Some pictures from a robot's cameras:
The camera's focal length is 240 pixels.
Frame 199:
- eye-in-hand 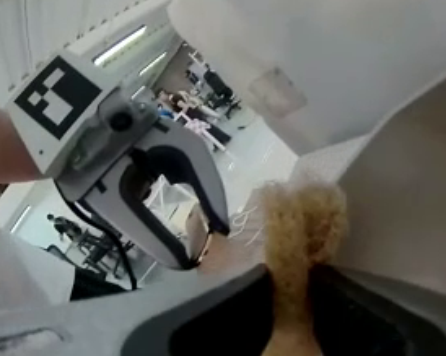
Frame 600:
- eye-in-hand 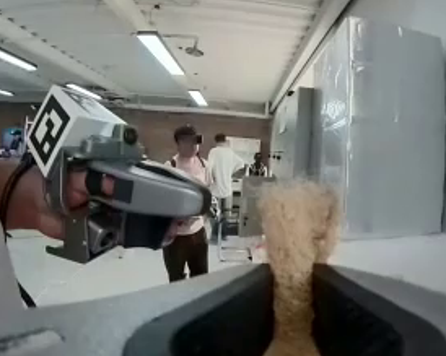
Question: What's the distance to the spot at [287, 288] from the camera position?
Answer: 0.103 meters.

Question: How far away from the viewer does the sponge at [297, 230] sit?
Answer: 0.101 meters.

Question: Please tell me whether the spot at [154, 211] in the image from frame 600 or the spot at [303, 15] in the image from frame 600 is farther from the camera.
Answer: The spot at [303, 15] in the image from frame 600.

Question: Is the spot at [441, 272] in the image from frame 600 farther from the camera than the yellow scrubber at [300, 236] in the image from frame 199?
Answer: Yes.

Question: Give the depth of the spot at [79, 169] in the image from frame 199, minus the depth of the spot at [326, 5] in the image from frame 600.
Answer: -1.459 meters.

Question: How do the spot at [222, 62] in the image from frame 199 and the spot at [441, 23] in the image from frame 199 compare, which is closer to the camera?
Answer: The spot at [441, 23] in the image from frame 199.

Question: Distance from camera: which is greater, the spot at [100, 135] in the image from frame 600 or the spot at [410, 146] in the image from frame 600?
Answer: The spot at [410, 146] in the image from frame 600.

